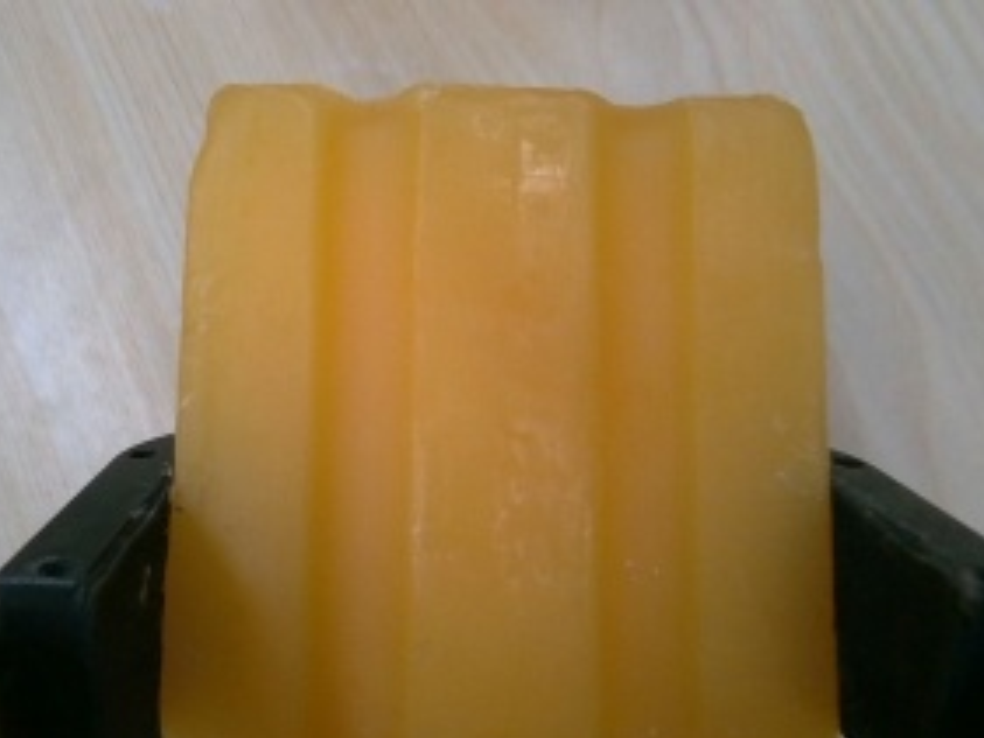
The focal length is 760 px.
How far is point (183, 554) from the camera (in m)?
0.08
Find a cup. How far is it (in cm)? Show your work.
Position in the image: (502, 473)
Edges: (176, 461), (828, 461)
Span in the image = 828 - 176 = 652 px
Physical span ≈ 6.7 cm
Depth = focal length × physical span / span in the image = 760 × 6.7 / 652 = 7.8 cm
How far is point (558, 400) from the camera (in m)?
0.08
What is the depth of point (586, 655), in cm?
7.5
